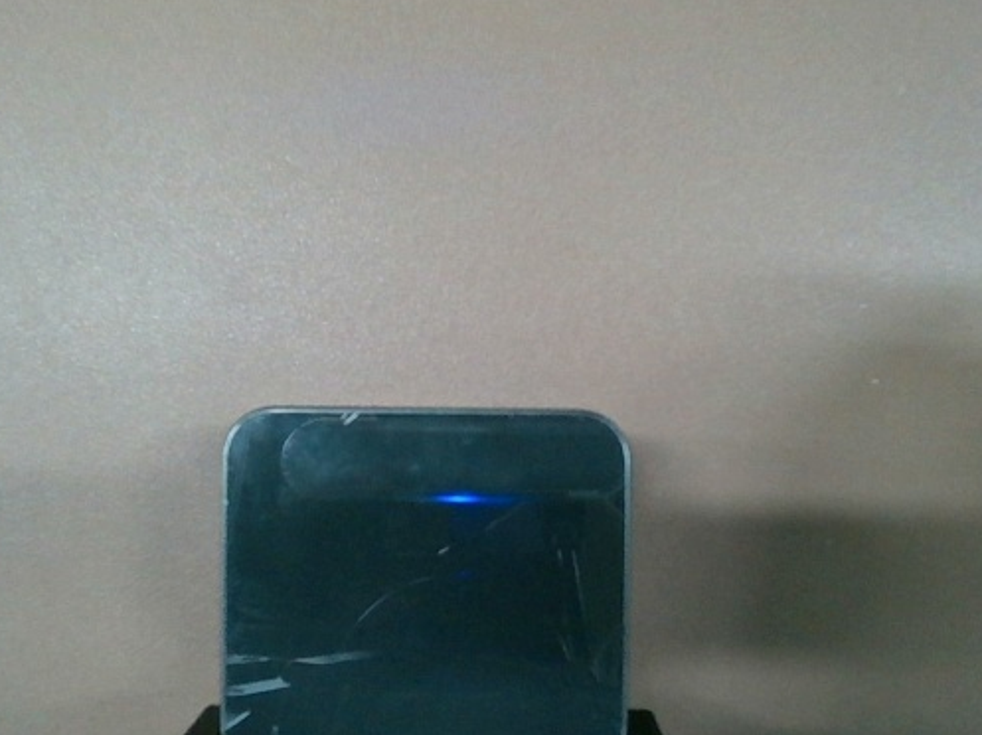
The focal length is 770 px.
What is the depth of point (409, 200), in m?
0.164
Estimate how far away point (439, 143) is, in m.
0.164
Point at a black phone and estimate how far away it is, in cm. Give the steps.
Position in the image: (429, 575)
Edge pixels: (223, 636), (624, 642)
Size in the image = sqrt((624 - 223)^2 + (642 - 636)^2) = 401 px
Physical size ≈ 7.2 cm
Distance = focal length * physical size / size in the image = 770 * 7.2 / 401 = 13.8 cm
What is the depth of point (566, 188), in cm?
16.4
